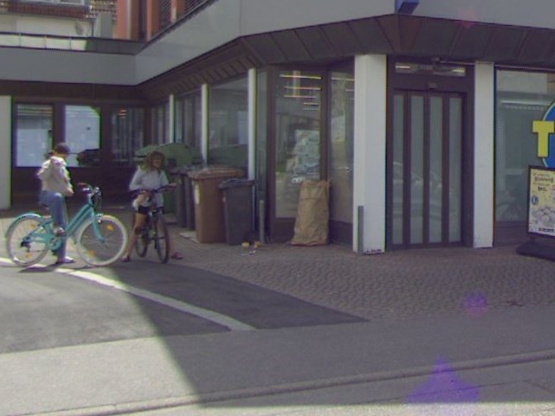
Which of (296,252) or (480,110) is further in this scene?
(480,110)

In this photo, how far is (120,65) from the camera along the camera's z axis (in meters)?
21.9

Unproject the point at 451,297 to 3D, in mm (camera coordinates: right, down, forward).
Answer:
(1783, 888, 8672)

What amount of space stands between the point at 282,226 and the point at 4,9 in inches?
1143

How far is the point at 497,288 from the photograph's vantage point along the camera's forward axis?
8985mm

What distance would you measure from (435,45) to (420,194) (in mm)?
2072

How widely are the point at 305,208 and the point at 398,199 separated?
1.50 meters

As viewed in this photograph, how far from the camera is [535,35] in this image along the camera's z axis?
10.9 meters

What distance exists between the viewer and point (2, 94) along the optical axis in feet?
71.0

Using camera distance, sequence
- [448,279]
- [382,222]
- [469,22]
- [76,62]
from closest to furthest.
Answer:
1. [448,279]
2. [469,22]
3. [382,222]
4. [76,62]

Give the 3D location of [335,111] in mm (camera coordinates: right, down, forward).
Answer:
(843, -1337, 12306)

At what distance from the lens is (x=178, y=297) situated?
8.65 metres

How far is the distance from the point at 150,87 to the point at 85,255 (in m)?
10.9

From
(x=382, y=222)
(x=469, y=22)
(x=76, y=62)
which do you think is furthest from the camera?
(x=76, y=62)

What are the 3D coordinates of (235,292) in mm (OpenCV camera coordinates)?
(-366, 793, 8723)

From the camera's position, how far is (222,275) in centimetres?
954

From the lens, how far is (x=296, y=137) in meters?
12.8

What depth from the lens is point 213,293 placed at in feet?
28.6

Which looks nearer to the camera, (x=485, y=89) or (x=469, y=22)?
(x=469, y=22)

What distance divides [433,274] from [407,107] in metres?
2.79

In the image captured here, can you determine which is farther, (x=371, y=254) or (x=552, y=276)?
(x=371, y=254)

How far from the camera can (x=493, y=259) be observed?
34.2 ft

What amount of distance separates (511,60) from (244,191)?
14.0 ft
